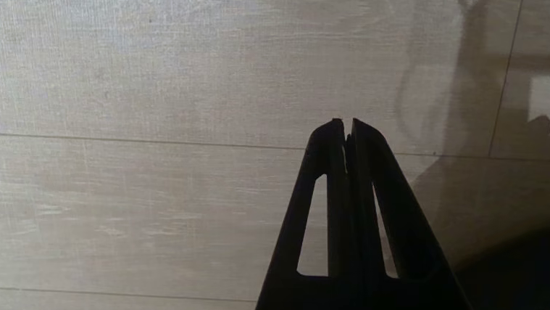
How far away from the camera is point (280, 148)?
1.568 feet

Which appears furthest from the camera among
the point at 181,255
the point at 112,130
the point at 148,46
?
the point at 181,255

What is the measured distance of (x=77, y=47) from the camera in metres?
0.454

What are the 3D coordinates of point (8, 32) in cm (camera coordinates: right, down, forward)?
(-24.7, -11.4, 45.4)

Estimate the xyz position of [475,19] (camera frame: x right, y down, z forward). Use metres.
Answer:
(0.182, -0.122, 0.415)

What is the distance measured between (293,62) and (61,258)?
34.8 centimetres

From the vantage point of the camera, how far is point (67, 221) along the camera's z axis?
531 mm

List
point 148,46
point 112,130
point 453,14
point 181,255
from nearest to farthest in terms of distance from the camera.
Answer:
point 453,14
point 148,46
point 112,130
point 181,255

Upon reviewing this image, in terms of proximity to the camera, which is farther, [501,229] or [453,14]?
[501,229]

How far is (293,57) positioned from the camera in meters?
0.442

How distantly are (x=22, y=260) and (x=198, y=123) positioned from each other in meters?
0.274

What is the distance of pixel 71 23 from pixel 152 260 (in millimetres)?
264

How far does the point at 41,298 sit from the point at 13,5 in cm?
33.5

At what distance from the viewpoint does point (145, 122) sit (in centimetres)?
47.8

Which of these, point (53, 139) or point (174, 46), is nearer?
point (174, 46)

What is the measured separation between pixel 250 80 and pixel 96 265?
11.19 inches

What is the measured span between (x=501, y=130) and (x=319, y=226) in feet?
0.686

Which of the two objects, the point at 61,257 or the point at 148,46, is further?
the point at 61,257

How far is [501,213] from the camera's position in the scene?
489 mm

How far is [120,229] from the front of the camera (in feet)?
1.737

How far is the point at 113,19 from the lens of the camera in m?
0.441

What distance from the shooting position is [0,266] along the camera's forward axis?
22.12 inches

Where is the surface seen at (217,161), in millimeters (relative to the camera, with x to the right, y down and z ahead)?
(-57, 6, 489)
